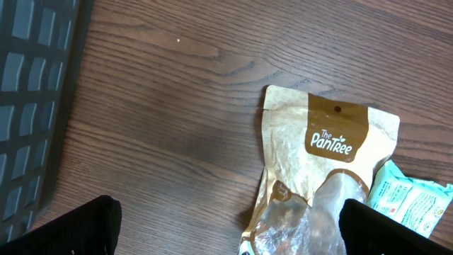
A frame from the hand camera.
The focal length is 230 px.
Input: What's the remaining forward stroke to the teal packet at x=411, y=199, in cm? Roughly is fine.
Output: Around 11 centimetres.
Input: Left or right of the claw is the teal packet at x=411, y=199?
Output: Right.
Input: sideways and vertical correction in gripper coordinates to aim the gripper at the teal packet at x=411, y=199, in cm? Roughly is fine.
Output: 19 centimetres right, 10 centimetres down.
